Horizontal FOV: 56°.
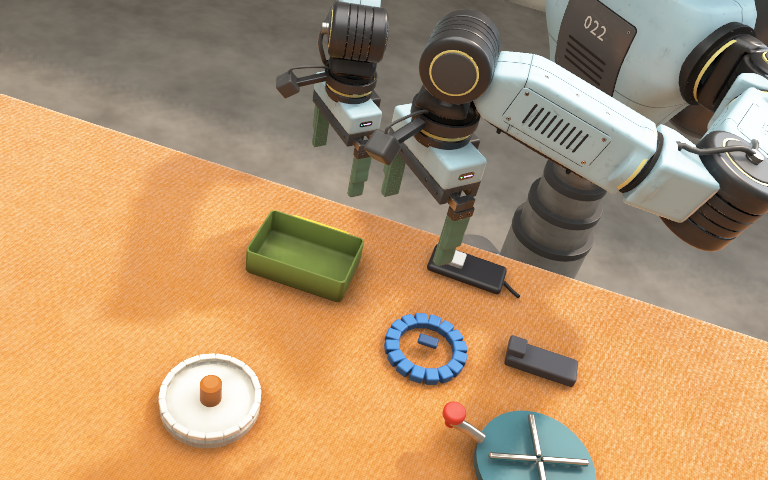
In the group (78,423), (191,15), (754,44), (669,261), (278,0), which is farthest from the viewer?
(278,0)

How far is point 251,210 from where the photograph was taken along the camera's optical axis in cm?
115.5

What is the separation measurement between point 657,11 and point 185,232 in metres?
0.747

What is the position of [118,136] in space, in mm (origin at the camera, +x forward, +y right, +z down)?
(1231, -450, -176)

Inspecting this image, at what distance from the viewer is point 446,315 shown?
3.492 ft

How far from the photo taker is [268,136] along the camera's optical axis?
252.7cm

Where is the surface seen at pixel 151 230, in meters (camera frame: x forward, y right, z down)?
(1.087, -0.348, -0.014)

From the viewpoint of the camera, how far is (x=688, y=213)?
71.3cm

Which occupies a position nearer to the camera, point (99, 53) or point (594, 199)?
point (594, 199)

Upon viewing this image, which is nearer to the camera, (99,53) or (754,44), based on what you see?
(754,44)

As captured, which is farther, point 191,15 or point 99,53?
point 191,15

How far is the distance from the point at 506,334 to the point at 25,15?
2.569 m

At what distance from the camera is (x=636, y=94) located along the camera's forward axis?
106.5 cm

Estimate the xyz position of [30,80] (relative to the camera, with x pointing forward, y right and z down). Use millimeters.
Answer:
(2527, -1231, -555)

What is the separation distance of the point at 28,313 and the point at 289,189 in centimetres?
44.1

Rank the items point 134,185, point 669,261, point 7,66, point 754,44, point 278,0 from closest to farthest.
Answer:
point 754,44 < point 134,185 < point 669,261 < point 7,66 < point 278,0

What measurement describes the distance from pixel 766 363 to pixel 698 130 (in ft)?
1.264

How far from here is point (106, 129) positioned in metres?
1.240

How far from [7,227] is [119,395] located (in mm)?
343

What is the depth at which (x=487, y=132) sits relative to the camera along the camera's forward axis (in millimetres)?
2778

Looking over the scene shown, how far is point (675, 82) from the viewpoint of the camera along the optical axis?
1021 millimetres

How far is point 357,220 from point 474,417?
1.274 feet

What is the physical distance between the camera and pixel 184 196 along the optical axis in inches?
45.37
